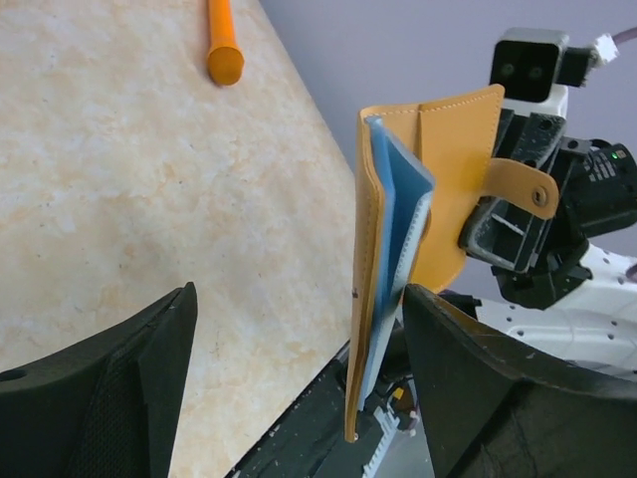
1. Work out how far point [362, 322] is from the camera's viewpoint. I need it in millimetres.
It's roughly 141 millimetres from the lens.
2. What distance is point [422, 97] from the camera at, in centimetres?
Depth: 77.6 centimetres.
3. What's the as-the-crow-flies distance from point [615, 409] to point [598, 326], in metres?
Just about 0.537 metres.
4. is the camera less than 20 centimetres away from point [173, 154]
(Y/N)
N
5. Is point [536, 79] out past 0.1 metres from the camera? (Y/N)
Y
